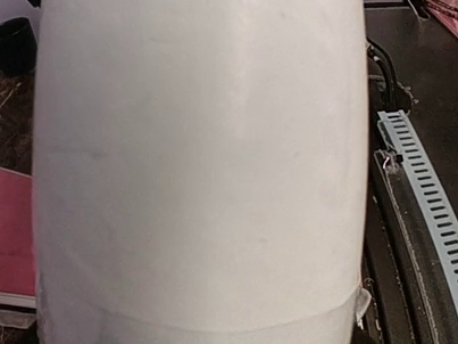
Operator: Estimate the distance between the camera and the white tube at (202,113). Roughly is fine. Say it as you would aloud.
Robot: Four centimetres
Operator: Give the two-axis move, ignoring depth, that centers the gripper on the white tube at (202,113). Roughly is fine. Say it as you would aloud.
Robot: Right by zero centimetres, then up by seven centimetres
